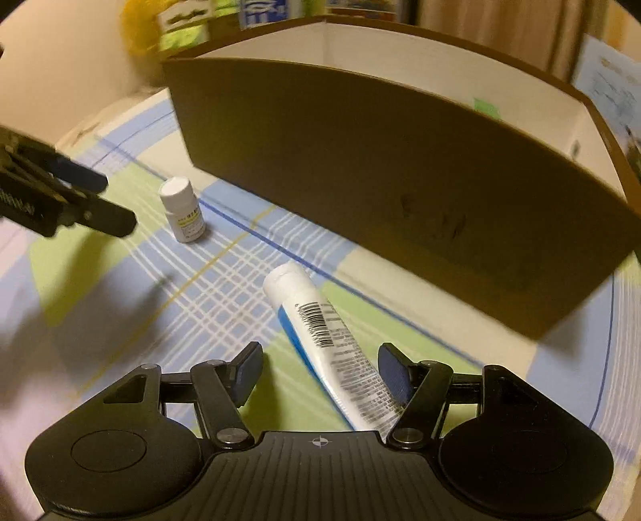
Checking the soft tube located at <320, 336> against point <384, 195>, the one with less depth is the soft tube located at <320, 336>.
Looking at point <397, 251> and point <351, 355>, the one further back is point <397, 251>.
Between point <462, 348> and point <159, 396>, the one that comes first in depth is point <159, 396>.
